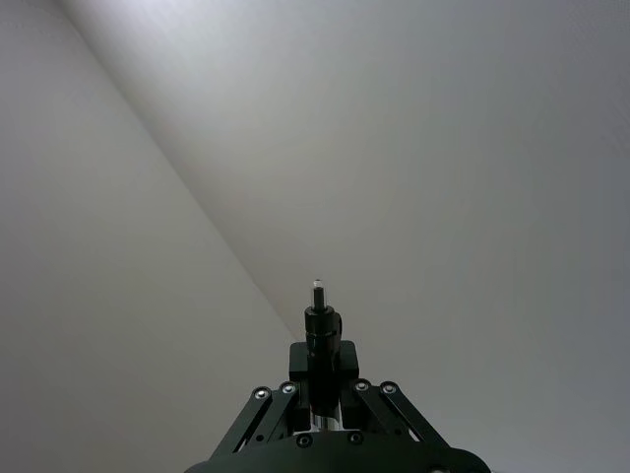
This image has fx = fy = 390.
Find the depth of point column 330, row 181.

56.4 cm

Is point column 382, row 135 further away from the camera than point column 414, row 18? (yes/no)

Yes

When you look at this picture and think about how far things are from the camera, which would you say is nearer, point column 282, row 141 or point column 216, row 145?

Point column 282, row 141

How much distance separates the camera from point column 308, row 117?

53.1 cm

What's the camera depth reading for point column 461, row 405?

60.4 cm

